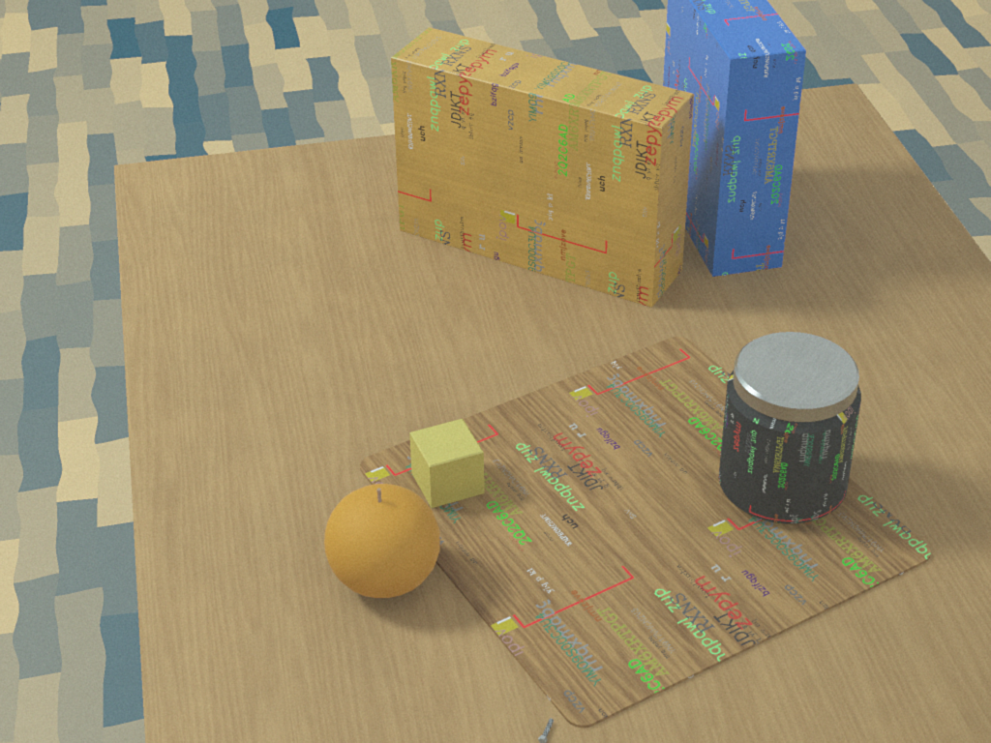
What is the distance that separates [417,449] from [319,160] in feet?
1.511

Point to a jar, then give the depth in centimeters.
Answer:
[790, 428], 113.1 centimeters

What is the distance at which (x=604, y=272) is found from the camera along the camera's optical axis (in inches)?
54.85

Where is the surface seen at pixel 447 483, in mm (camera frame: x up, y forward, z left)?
(-77, 1194, 33)

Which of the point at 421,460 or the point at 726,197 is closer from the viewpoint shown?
the point at 421,460

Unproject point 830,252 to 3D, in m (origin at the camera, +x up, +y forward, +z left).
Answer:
(0.099, 1.449, -0.280)

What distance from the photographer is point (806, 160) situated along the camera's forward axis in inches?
61.62

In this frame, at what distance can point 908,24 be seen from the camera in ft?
11.282

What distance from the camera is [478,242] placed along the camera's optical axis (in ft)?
4.733

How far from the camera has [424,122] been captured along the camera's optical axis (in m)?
1.399

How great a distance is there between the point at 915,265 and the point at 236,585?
0.634 meters

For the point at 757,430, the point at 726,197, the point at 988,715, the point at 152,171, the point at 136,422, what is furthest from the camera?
the point at 152,171

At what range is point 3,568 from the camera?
2262 millimetres

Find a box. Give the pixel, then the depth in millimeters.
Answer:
(736, 126), 1337 millimeters

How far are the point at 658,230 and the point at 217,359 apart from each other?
1.168ft

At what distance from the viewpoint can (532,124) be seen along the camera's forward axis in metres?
1.345

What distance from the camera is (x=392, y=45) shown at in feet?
11.119

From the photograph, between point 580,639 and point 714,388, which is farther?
point 714,388

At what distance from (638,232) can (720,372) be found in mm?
129
